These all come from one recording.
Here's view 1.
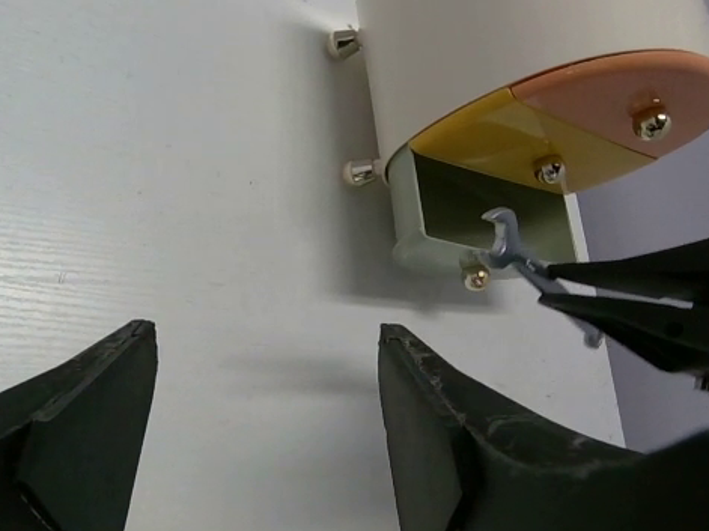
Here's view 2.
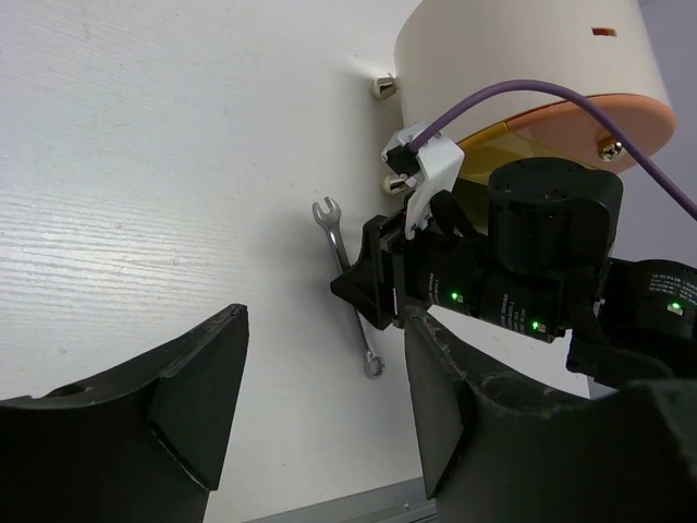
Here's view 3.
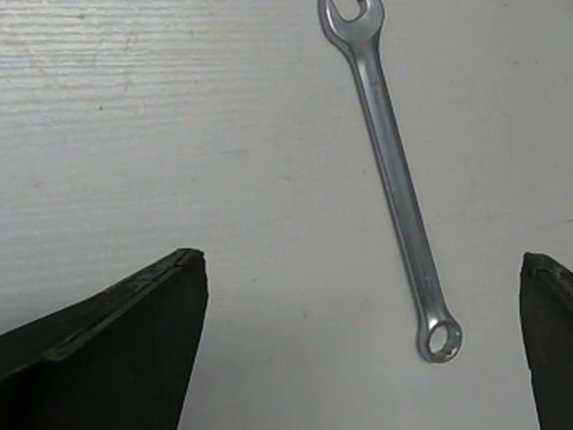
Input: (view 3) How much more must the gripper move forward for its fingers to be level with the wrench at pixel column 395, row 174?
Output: 12.3 cm
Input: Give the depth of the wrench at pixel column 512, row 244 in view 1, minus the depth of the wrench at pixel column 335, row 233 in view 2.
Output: -13.4 cm
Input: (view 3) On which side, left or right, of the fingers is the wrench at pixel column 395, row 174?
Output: right
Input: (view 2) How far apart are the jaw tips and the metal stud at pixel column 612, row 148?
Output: 35.4 cm
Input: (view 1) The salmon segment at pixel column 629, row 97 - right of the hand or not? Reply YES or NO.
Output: YES
